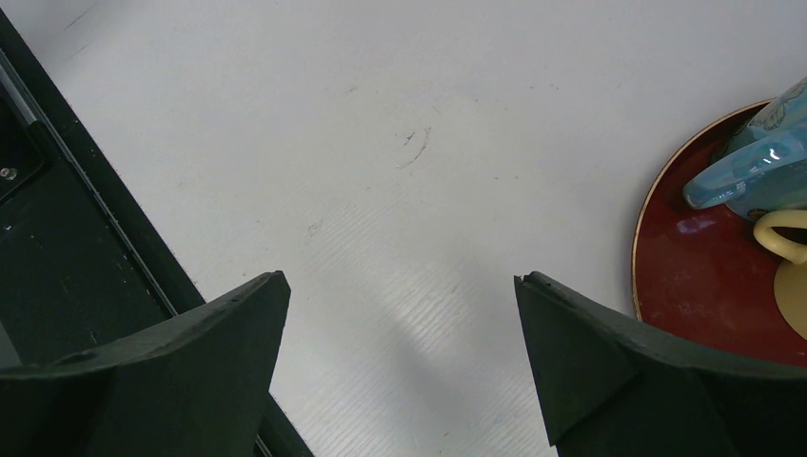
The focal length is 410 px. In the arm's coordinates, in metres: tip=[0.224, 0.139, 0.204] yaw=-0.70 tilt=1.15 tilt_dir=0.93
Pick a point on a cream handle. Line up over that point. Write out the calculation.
Cream handle: pixel (788, 218)
Where the gripper would land: (437, 316)
Offset right in the picture ≈ 0.238 m
Offset up in the picture ≈ 0.058 m
Picture right, in the arm's axes = (cos(yaw), sin(yaw)) = (cos(-0.70), sin(-0.70)) = (0.765, -0.644)
Picture up, in the arm's axes = (-sin(yaw), cos(yaw)) = (0.644, 0.765)
Move = offset right * picture right + offset up * picture up = 0.238 * (0.765, -0.644) + 0.058 * (0.644, 0.765) = (0.219, -0.109) m
Target = tip + move = (0.224, 0.139) + (0.219, -0.109) = (0.443, 0.030) m
Length of the move = sqrt(0.219^2 + (-0.109)^2) = 0.245 m
Lined up already (within 0.02 m)? 0.245 >= 0.02, so no
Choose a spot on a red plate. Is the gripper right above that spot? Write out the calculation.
Red plate: pixel (704, 270)
Where the gripper would land: (437, 316)
Offset right in the picture ≈ 0.204 m
Offset up in the picture ≈ 0.031 m
Picture right, in the arm's axes = (cos(yaw), sin(yaw)) = (cos(-0.70), sin(-0.70)) = (0.765, -0.644)
Picture up, in the arm's axes = (-sin(yaw), cos(yaw)) = (0.644, 0.765)
Move = offset right * picture right + offset up * picture up = 0.204 * (0.765, -0.644) + 0.031 * (0.644, 0.765) = (0.176, -0.108) m
Target = tip + move = (0.224, 0.139) + (0.176, -0.108) = (0.400, 0.031) m
Length of the move = sqrt(0.176^2 + (-0.108)^2) = 0.206 m
Lined up (within 0.02 m)? 0.206 >= 0.02, so no
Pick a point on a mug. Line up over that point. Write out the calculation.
Mug: pixel (785, 273)
Where the gripper would land: (437, 316)
Offset right in the picture ≈ 0.252 m
Offset up in the picture ≈ 0.027 m
Picture right, in the arm's axes = (cos(yaw), sin(yaw)) = (cos(-0.70), sin(-0.70)) = (0.765, -0.644)
Picture up, in the arm's axes = (-sin(yaw), cos(yaw)) = (0.644, 0.765)
Move = offset right * picture right + offset up * picture up = 0.252 * (0.765, -0.644) + 0.027 * (0.644, 0.765) = (0.210, -0.142) m
Target = tip + move = (0.224, 0.139) + (0.210, -0.142) = (0.434, -0.003) m
Length of the move = sqrt(0.210^2 + (-0.142)^2) = 0.254 m
Lined up already (within 0.02 m)? 0.254 >= 0.02, so no
